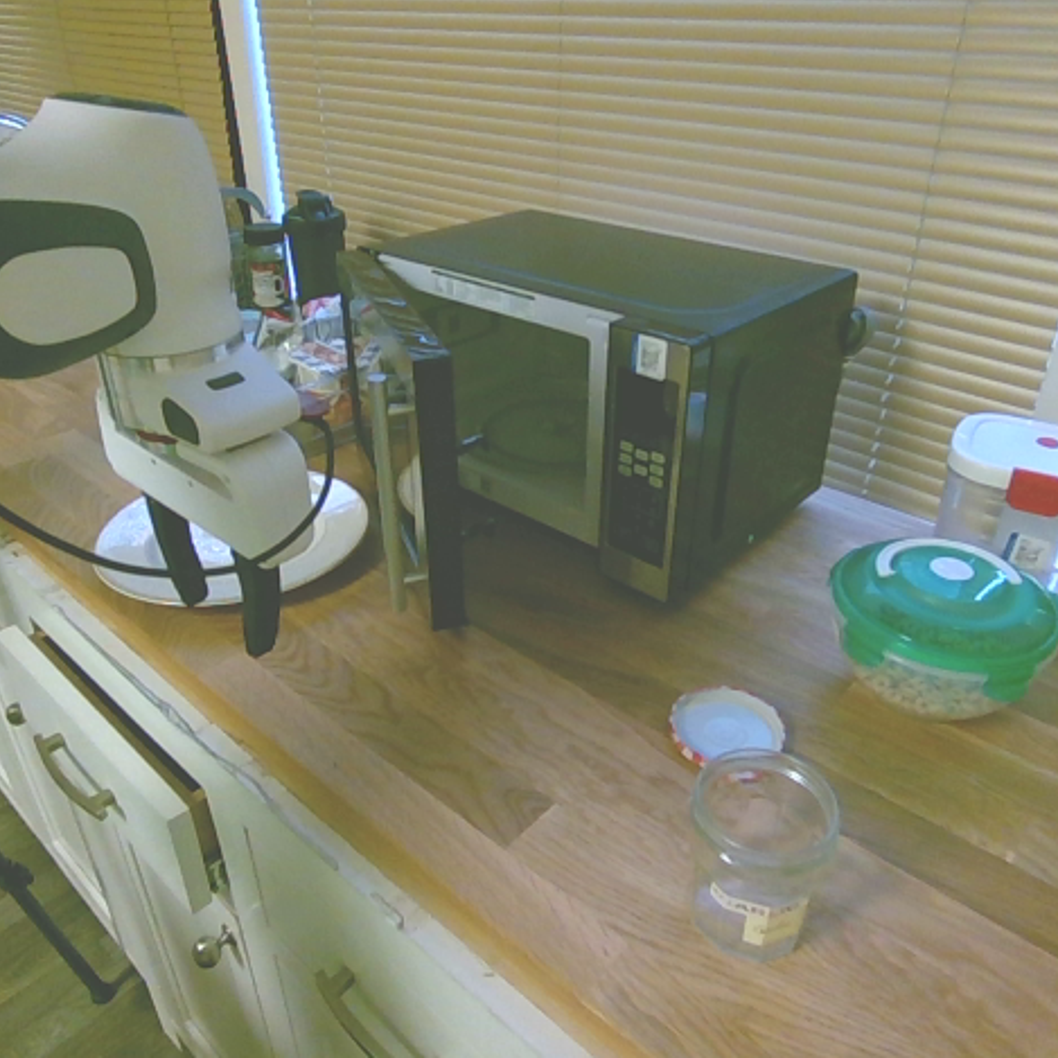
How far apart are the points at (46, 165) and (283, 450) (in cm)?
18.1
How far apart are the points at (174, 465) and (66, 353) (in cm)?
13.4
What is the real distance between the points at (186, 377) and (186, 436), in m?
0.035
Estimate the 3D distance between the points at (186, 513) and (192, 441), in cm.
9.5
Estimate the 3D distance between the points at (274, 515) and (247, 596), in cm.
8.7
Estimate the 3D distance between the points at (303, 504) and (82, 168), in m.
0.206
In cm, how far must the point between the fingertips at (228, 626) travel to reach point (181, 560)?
5.8
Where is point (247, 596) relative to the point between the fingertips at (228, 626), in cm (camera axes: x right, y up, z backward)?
3.4, 2.7, 6.7
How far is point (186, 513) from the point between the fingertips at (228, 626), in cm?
10.7
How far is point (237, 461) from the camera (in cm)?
50.5
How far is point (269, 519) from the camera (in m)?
0.519
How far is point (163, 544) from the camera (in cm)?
64.5
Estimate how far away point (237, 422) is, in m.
0.497
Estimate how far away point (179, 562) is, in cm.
64.6
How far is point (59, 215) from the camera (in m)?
0.424
